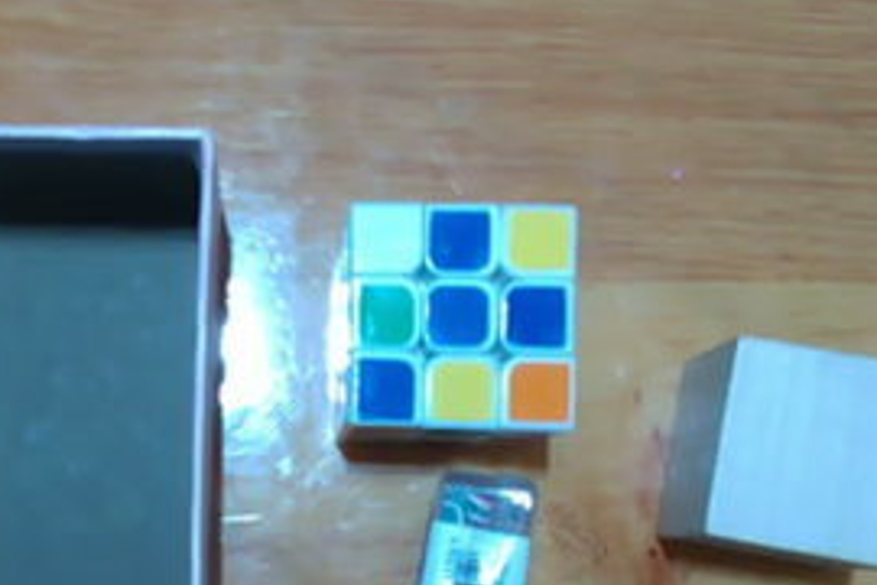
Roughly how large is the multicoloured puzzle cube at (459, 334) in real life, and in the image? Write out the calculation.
Actual span ≈ 5.6 cm
Opposite edges: (459, 206), (459, 433)
Span in pixels = 433 − 206 = 227 px
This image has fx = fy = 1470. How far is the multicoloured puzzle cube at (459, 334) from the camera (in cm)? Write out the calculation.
Depth = focal length × actual span / span in pixels = 1470 × 5.6 / 227 = 36.3 cm
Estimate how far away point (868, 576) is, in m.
0.41
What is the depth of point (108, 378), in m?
0.41
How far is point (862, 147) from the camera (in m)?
0.41
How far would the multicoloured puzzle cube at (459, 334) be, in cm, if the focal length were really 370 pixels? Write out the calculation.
Depth = focal length × actual span / span in pixels = 370 × 5.6 / 227 = 9.1 cm
